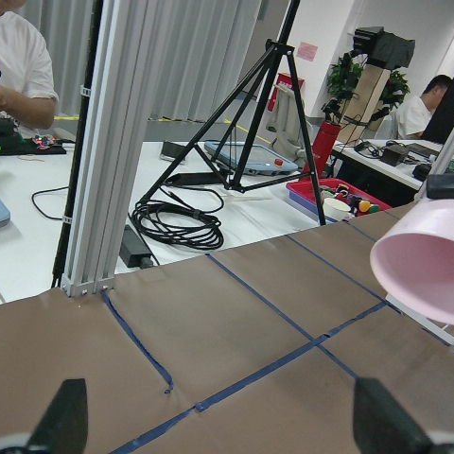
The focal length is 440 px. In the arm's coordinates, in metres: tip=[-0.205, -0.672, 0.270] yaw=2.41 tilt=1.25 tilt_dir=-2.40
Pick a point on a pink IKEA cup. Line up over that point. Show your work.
Pink IKEA cup: at (430, 260)
Where the gripper would land: below the picture
Error right in the picture: about 0.182 m
Error up in the picture: about 0.179 m
Picture right, in the arm's axes = (cos(yaw), sin(yaw)) = (cos(2.41), sin(2.41)) = (-0.744, 0.668)
Picture up, in the arm's axes = (-sin(yaw), cos(yaw)) = (-0.668, -0.744)
Move = error right * picture right + error up * picture up = 0.182 * (-0.744, 0.668) + 0.179 * (-0.668, -0.744) = (-0.255, -0.012) m
Target = tip + move = (-0.205, -0.672) + (-0.255, -0.012) = (-0.460, -0.684) m
Length of the move = sqrt((-0.255)^2 + (-0.012)^2) = 0.255 m
Lined up already (within 0.02 m)? 0.255 >= 0.02, so no
